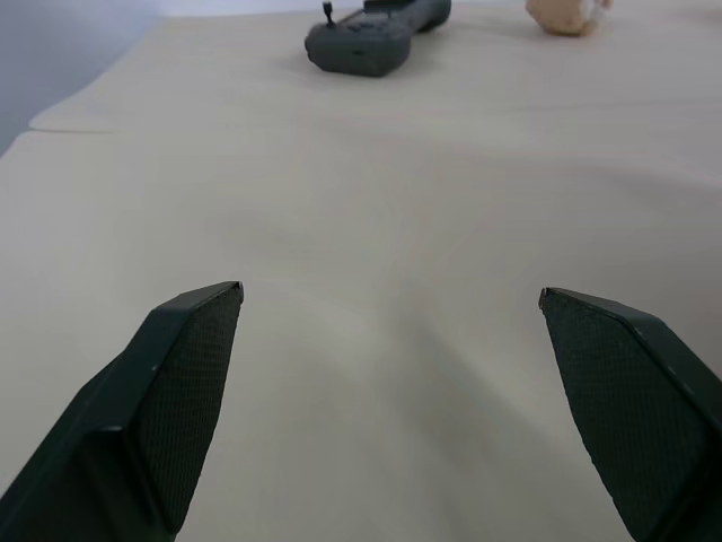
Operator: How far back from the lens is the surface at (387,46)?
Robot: 0.360 m
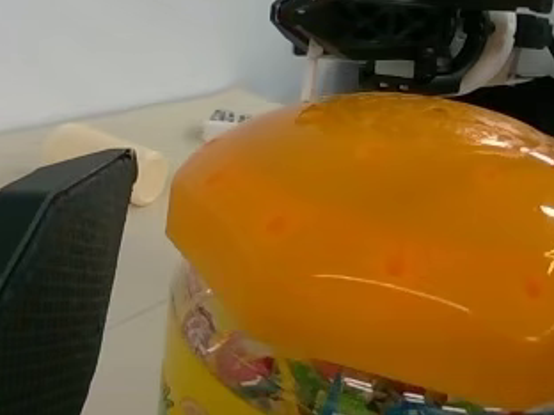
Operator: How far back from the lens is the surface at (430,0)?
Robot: 0.258 m
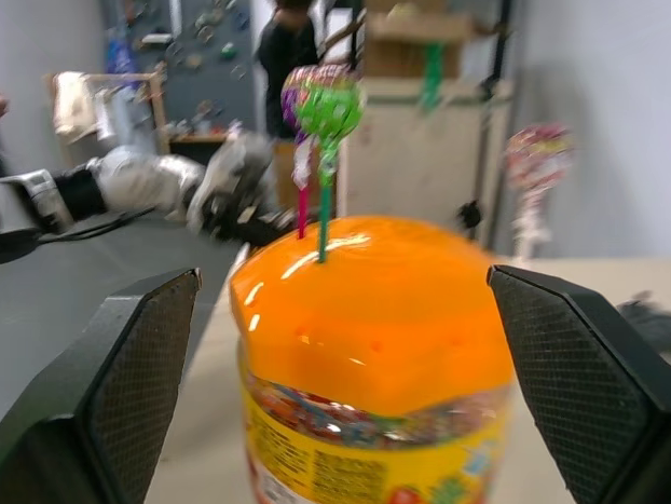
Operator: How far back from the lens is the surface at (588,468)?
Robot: 0.067 m
